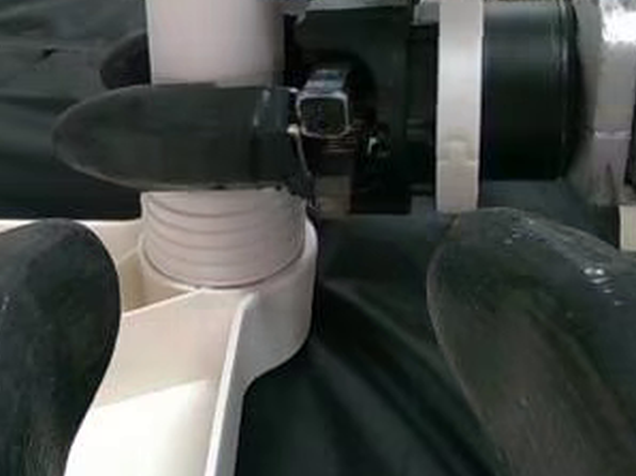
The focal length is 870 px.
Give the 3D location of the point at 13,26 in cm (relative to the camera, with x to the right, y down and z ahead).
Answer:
(-17.6, -12.3, 48.3)

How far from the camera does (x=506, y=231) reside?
0.295 ft

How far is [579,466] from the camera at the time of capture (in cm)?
7.3

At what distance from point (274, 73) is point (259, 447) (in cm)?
10.2

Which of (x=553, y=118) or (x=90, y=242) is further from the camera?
(x=553, y=118)

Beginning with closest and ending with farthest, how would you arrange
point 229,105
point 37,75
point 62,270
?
point 62,270 → point 229,105 → point 37,75

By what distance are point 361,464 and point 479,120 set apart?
9.6 cm

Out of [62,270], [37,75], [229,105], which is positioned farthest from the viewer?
[37,75]

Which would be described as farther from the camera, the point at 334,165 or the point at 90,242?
the point at 334,165

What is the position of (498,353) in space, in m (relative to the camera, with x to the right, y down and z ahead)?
(0.017, 0.011, 0.088)

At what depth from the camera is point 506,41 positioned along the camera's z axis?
220 mm

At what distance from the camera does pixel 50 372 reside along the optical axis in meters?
0.074

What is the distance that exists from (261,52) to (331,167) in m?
0.035

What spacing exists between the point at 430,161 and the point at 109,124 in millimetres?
84

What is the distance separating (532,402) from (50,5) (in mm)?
495

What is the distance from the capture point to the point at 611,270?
79 mm

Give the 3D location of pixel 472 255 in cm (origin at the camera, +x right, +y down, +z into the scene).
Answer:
(1.6, 0.2, 9.2)

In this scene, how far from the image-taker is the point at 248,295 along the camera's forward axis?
246 mm

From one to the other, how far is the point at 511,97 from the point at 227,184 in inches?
2.90

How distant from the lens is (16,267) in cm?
7.9

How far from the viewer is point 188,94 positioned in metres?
0.220

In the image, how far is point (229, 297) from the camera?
24.4 cm

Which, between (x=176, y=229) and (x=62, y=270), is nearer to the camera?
(x=62, y=270)
